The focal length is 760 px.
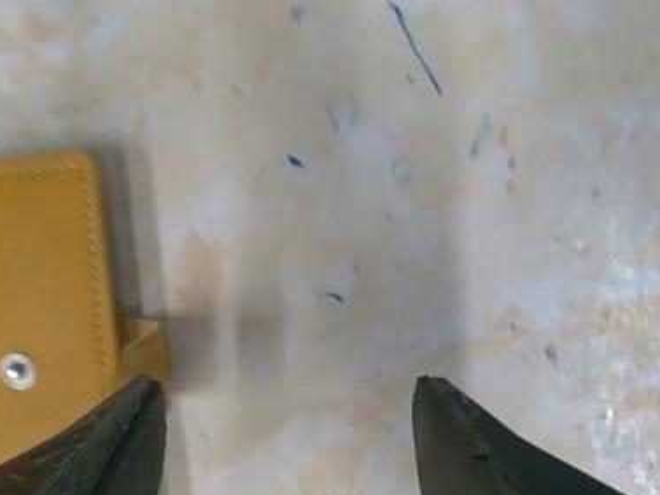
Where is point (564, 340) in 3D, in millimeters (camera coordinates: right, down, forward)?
(56, 22, 180)

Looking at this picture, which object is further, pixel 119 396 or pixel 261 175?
pixel 261 175

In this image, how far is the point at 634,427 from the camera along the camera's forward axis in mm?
179

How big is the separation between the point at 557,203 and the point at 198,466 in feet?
0.366

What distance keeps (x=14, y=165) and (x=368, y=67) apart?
3.48 inches

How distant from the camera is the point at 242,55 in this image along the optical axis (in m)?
0.187

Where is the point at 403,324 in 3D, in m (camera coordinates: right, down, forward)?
(0.018, 0.019, 0.185)

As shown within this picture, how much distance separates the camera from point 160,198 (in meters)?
0.192

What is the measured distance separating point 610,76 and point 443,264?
0.057 m

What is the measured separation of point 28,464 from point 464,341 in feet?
0.372

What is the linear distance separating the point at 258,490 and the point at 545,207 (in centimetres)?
10.1

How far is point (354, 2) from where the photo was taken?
182 millimetres

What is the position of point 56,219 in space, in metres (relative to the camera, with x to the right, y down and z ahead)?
(-0.066, -0.007, 0.181)

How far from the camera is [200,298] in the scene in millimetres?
192

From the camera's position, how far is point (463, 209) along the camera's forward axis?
18.2cm

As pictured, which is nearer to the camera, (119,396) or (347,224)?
(119,396)

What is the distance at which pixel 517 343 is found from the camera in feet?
0.596

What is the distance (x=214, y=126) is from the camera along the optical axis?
18.9 cm

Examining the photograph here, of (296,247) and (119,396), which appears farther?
(296,247)

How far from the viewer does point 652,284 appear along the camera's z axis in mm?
177

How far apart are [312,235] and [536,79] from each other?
64 mm
